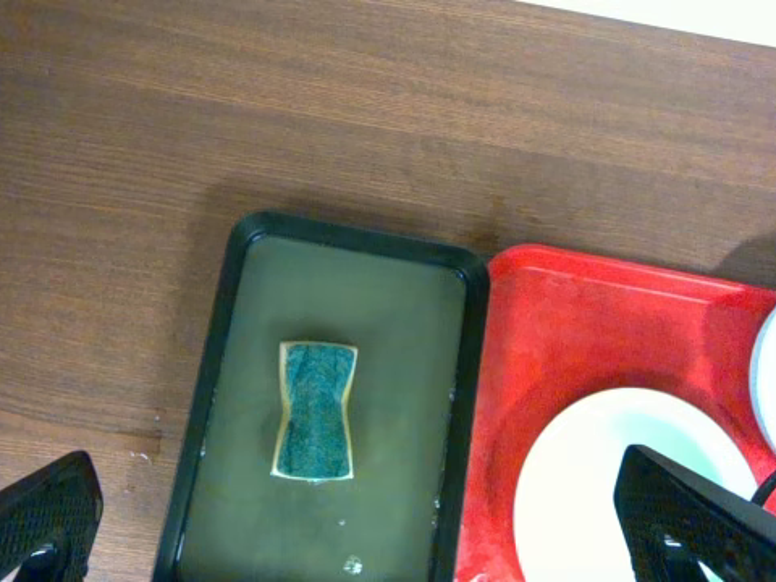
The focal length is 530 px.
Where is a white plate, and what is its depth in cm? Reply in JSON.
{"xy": [571, 544], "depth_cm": 37.8}
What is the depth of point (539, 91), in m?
0.460
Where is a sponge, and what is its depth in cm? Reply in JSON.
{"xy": [319, 364], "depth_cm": 36.3}
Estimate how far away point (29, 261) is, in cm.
39.1
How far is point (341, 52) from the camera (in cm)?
45.0
